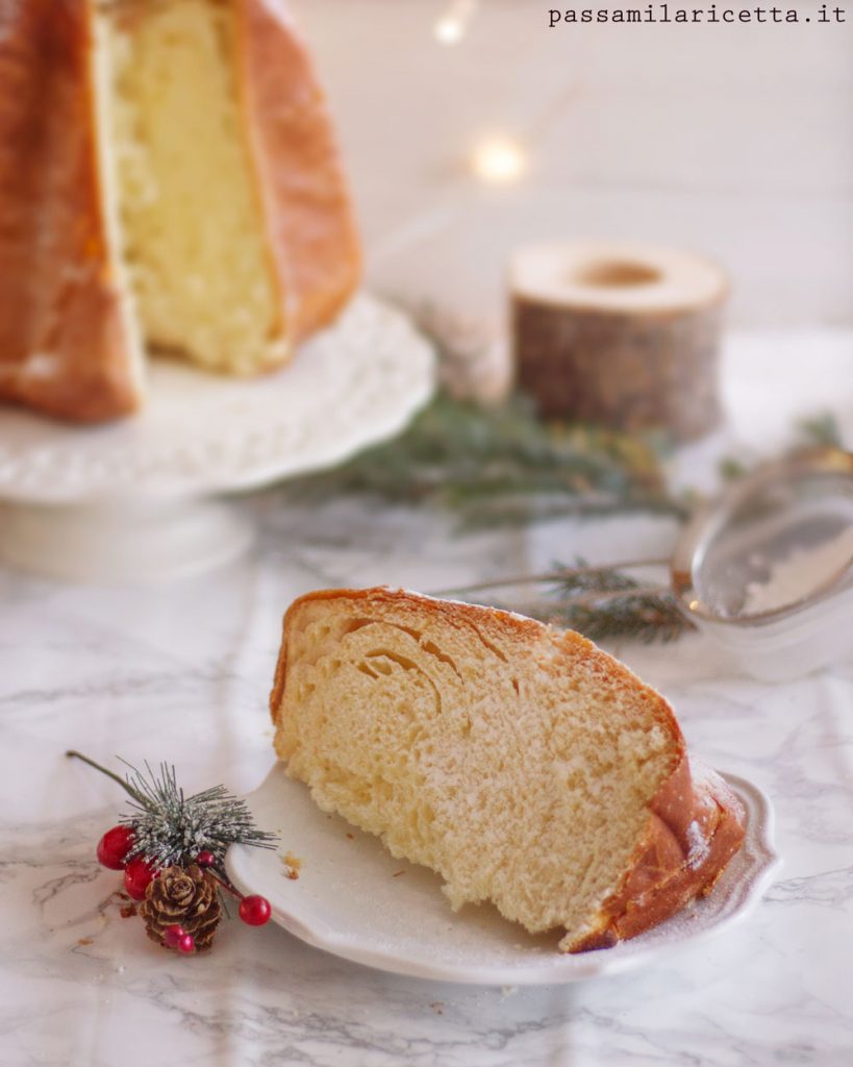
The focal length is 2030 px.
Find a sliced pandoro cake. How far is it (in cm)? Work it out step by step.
Location: (501, 761)
Edge pixels: (283, 642), (719, 876)
Size in pixels = sqrt((719 - 283)^2 + (876 - 642)^2) = 495 px
True size ≈ 16.8 cm
Distance from the camera = focal length * true size / size in pixels = 2030 * 16.8 / 495 = 68.9 cm
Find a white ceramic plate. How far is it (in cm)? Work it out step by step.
Location: (422, 919)
Edge pixels: (230, 876), (737, 919)
Size in pixels = sqrt((737 - 230)^2 + (919 - 876)^2) = 509 px
True size ≈ 16.9 cm
Distance from the camera = focal length * true size / size in pixels = 2030 * 16.9 / 509 = 67.4 cm
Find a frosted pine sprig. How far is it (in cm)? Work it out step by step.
Location: (182, 817)
Edge pixels: (68, 753), (272, 847)
Size in pixels = sqrt((272 - 68)^2 + (847 - 753)^2) = 225 px
True size ≈ 7.8 cm
Distance from the camera = focal length * true size / size in pixels = 2030 * 7.8 / 225 = 70.4 cm
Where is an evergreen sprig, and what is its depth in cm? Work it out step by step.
Location: (502, 468)
Edge pixels: (291, 484), (662, 474)
Size in pixels = sqrt((662 - 291)^2 + (484 - 474)^2) = 371 px
True size ≈ 19.5 cm
Distance from the camera = focal length * true size / size in pixels = 2030 * 19.5 / 371 = 106.7 cm
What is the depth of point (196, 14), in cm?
98.6
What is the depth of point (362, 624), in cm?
72.7
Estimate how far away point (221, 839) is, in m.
0.696
